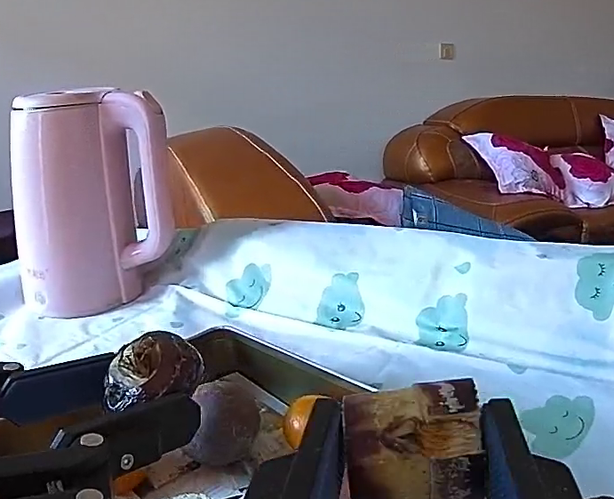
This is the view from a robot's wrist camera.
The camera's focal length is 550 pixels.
The distance from the camera to point (219, 132) is 1.47 metres.
In the real scene, point (586, 2) and point (330, 41) are separated by 1.81 metres, point to point.
From the camera's viewpoint, the farther of point (122, 486) and point (491, 1) is point (491, 1).
In the comparison between point (566, 198) and point (586, 2), the closer to the camera is point (566, 198).
